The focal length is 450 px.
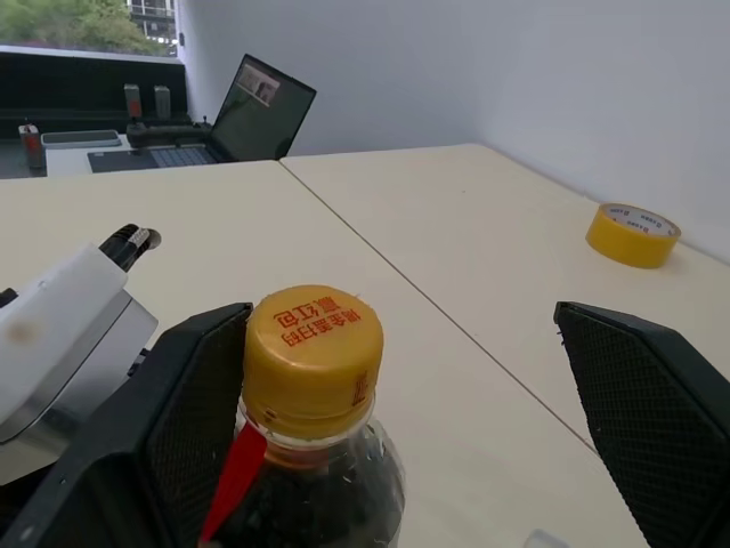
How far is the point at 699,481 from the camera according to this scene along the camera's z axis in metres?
0.06

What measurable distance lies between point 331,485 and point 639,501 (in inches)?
2.23

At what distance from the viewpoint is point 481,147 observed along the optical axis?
0.82m

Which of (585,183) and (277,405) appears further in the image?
(585,183)

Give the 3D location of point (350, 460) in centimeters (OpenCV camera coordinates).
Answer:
(-0.1, 4.1, 9.7)

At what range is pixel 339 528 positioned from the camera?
3.74 inches

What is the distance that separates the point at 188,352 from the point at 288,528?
0.156ft

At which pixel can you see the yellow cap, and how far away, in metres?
[314, 349], 0.083 metres

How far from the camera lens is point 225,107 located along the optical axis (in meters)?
0.99

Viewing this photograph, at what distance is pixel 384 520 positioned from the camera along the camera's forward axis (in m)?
0.10

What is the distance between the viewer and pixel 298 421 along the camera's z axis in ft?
0.28

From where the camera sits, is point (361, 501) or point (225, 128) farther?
point (225, 128)

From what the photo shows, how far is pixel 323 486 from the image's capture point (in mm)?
94

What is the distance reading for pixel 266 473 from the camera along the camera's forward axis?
0.305 ft

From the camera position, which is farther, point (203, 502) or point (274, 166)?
point (274, 166)

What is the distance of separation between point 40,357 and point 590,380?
0.350 ft

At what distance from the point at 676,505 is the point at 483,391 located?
0.838 ft

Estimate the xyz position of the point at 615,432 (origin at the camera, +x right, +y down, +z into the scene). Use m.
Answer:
(0.046, 0.028, 0.079)

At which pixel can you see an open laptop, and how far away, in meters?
(258,107), 0.927 meters
